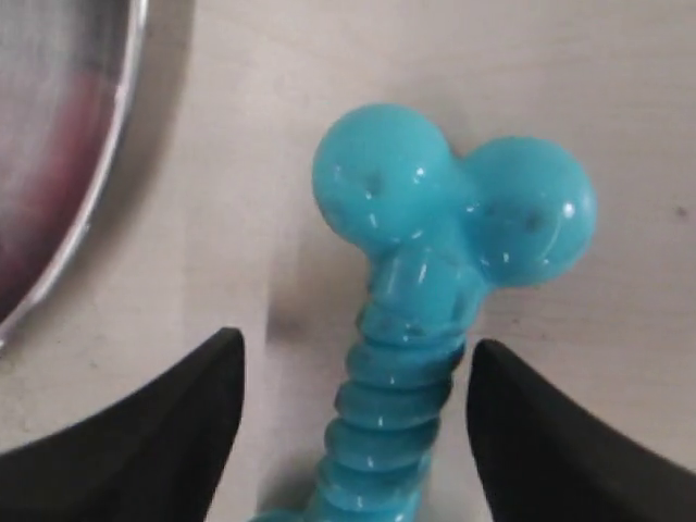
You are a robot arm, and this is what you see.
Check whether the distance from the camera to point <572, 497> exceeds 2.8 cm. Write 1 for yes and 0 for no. 1
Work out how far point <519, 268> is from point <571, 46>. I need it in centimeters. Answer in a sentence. distance from point <519, 268> to point <571, 46> is roughly 5.1 cm
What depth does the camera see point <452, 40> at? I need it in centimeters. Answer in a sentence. Point <452, 40> has a depth from the camera of 12.0 cm.
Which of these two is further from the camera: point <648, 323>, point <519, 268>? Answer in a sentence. Looking at point <648, 323> and point <519, 268>, the one further back is point <648, 323>.
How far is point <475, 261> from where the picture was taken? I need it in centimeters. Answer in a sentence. The distance between the lens and point <475, 261> is 10.6 cm.
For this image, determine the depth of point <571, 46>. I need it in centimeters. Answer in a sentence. The estimated depth of point <571, 46> from the camera is 11.7 cm.
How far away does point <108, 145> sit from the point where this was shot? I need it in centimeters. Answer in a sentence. The z-distance from the camera to point <108, 145> is 12.7 cm.
